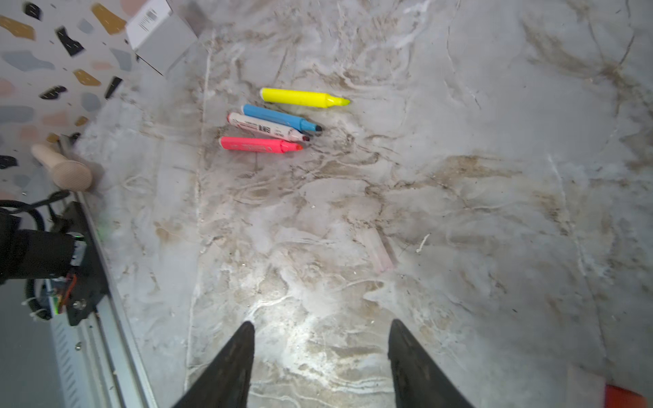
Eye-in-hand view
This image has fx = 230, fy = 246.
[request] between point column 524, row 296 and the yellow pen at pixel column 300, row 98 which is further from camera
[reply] The yellow pen at pixel column 300, row 98.
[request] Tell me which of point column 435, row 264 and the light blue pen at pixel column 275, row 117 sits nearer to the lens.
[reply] Point column 435, row 264.
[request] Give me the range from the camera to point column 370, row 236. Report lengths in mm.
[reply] 215 millimetres.
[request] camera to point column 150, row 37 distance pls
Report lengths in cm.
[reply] 37.5 centimetres.
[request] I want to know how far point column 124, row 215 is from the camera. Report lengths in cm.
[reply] 35.3 centimetres.
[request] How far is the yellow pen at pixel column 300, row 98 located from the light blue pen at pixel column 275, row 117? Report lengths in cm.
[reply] 3.7 centimetres.
